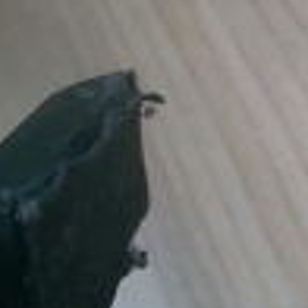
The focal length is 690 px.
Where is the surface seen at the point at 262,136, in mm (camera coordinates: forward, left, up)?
(159, -25, 4)

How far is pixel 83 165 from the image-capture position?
77mm

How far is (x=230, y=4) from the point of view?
175 mm

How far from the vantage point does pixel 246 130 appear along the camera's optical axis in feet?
0.529

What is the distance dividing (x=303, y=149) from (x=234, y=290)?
34 millimetres

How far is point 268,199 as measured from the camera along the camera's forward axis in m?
0.153

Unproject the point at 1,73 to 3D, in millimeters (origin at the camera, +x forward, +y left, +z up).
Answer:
(202, 40, 23)

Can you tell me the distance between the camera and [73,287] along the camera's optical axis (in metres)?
0.077

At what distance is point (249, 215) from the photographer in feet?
0.506

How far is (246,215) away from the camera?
0.154 m

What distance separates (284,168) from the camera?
0.504ft

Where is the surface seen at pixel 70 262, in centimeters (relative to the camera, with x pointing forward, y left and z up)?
(7.6, 0.8, -1.1)

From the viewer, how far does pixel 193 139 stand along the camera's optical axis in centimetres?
16.7
